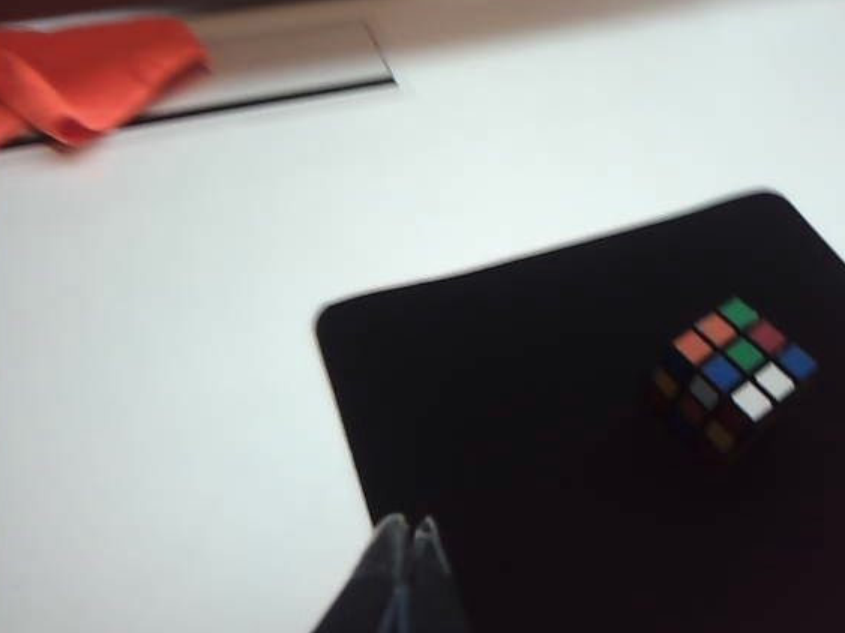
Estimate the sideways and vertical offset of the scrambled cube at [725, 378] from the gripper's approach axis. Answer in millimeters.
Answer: Right 134 millimeters / down 136 millimeters.
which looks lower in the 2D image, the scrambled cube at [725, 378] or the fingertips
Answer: The fingertips.
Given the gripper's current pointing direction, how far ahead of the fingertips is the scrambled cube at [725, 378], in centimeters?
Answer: 21.6 centimeters.
